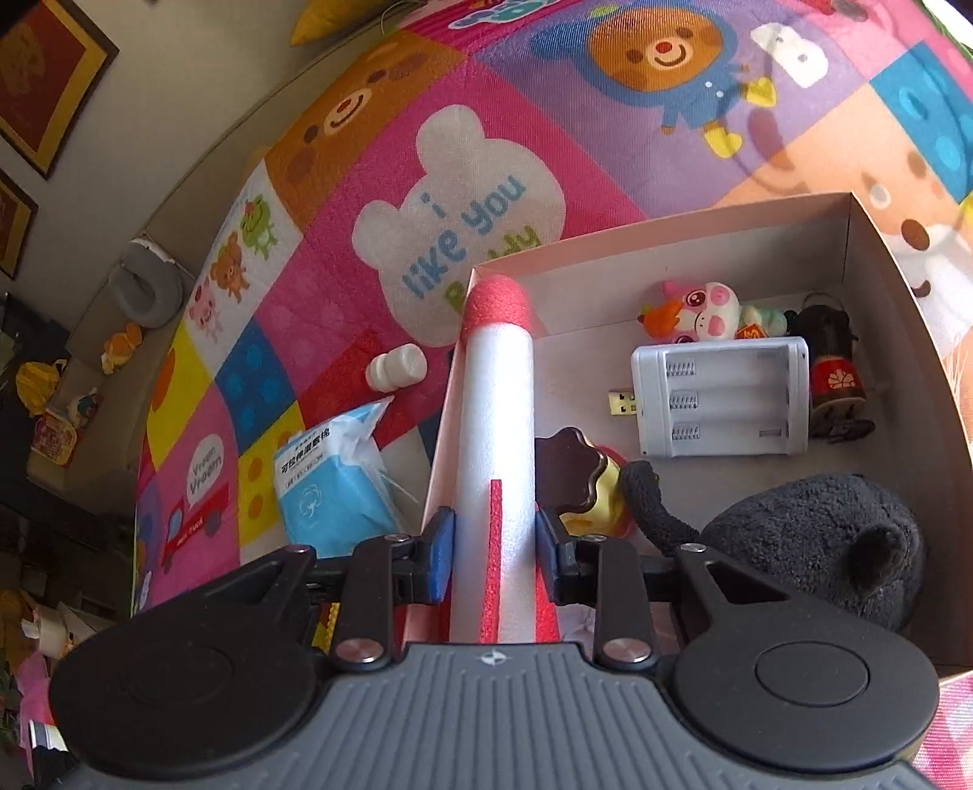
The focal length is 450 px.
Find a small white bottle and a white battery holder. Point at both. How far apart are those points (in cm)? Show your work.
Small white bottle: pixel (396, 368), depth ≈ 28.4 cm
White battery holder: pixel (724, 401), depth ≈ 16.5 cm
Gap across the image ≈ 15.7 cm
Depth gap = 28.4 − 16.5 = 11.9 cm
Straight-line distance = √(gap across the image² + depth gap²) = √(15.7² + 11.9²) = 19.7 cm
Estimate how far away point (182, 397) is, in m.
0.431
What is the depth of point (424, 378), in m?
0.299
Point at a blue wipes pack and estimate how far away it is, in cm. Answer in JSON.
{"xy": [335, 487], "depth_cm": 22.7}
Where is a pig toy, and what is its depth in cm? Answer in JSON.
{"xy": [700, 310], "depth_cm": 18.5}
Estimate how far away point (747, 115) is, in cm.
19.3
